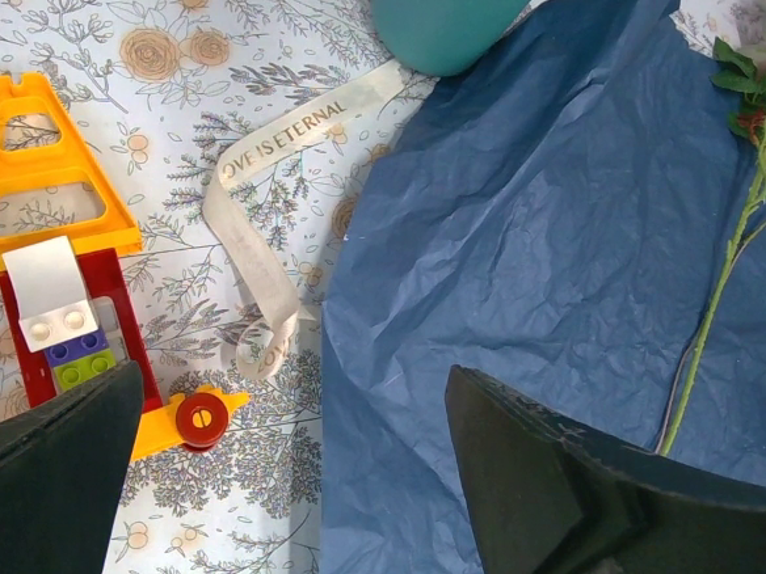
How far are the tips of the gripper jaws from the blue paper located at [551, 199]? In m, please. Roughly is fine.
~0.33 meters.

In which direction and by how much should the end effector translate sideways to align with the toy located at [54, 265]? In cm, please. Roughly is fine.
Left by 12 centimeters.

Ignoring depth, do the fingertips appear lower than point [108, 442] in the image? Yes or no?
No.

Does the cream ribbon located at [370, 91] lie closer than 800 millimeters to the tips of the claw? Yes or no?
Yes.

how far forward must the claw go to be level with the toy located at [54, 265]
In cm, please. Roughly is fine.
~11 centimeters.

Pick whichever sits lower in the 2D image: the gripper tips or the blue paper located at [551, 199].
The gripper tips.

